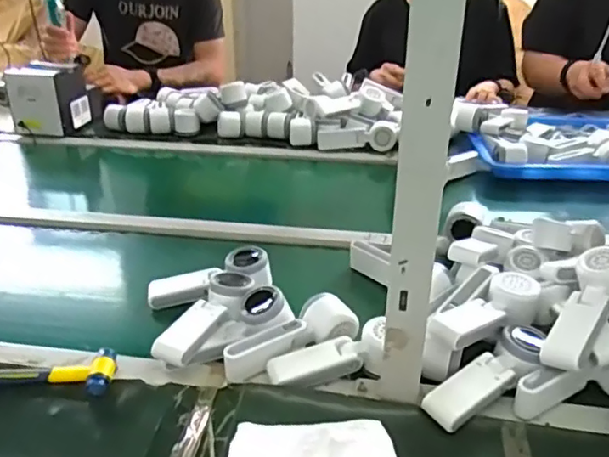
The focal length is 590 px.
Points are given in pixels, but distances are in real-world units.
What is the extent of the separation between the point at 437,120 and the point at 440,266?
0.354 metres

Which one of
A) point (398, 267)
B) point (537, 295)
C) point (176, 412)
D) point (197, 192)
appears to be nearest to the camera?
point (398, 267)

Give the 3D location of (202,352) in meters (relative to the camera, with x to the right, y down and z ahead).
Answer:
(-0.120, 0.147, 0.690)

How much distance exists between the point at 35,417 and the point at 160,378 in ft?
0.437

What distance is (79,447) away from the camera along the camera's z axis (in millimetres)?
589

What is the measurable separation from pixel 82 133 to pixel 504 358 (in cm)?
114.5

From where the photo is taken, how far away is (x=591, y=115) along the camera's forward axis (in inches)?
57.77

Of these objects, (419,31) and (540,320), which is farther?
(540,320)

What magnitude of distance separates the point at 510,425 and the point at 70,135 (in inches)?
45.08

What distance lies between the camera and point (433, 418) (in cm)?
59.0

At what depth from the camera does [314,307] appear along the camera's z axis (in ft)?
2.349

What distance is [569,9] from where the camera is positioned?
1642mm

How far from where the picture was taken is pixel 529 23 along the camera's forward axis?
1756 millimetres

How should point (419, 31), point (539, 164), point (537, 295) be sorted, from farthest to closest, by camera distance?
point (539, 164) → point (537, 295) → point (419, 31)

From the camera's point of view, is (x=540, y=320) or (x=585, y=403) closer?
(x=585, y=403)

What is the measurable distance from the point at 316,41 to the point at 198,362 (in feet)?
7.048

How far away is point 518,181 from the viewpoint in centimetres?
118.3

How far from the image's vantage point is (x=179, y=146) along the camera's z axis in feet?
4.469

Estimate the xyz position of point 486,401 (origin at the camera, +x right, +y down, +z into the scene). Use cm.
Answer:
(18.7, 17.8, 60.7)

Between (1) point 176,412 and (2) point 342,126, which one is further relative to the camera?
(2) point 342,126

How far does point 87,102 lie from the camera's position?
55.48 inches

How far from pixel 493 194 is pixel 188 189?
45.19 inches

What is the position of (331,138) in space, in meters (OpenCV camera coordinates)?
(0.058, -0.194, 1.259)
